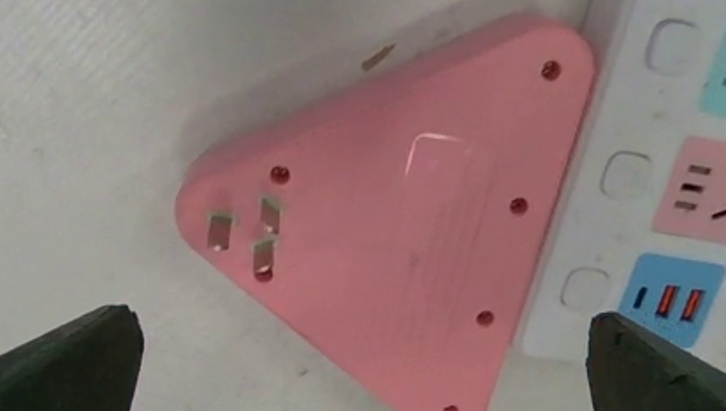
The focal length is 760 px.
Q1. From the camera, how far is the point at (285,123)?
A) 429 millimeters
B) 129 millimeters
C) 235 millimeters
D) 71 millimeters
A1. C

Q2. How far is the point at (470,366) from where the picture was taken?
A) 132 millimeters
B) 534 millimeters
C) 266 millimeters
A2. C

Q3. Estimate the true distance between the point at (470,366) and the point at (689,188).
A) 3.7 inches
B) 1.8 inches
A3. A

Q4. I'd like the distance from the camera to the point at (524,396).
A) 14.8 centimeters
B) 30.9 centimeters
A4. B

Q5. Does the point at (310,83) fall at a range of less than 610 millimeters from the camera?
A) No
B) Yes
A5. B

